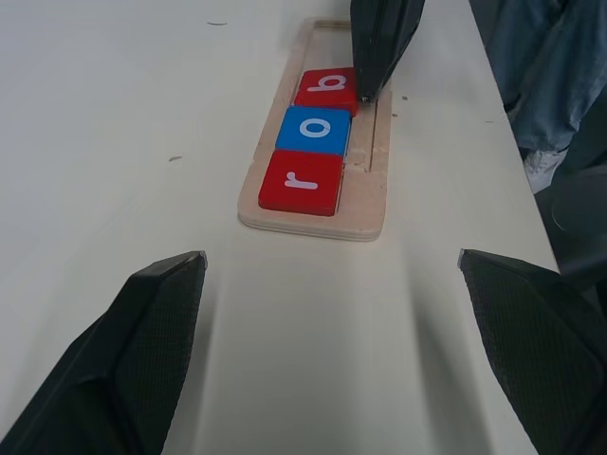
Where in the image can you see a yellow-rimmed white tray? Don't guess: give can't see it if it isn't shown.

can't see it

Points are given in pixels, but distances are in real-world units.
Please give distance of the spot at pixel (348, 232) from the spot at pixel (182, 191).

~7.6 centimetres

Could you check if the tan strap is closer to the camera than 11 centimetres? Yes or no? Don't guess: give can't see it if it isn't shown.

can't see it

